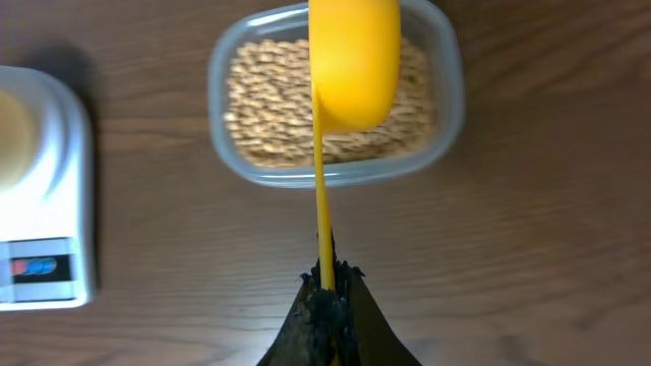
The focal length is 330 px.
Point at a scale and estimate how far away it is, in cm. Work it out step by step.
Pixel: (46, 202)
Edge pixels: (47, 75), (47, 308)
Size in the image = 308 − 75 = 233 px
Actual size ≈ 20.6 cm
Depth = focal length × actual size ÷ size in the image = 330 × 20.6 ÷ 233 = 29.2 cm
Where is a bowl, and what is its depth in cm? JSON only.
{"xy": [279, 24], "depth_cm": 22.3}
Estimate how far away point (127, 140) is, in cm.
30.5
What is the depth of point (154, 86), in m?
0.31
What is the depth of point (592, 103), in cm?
25.5
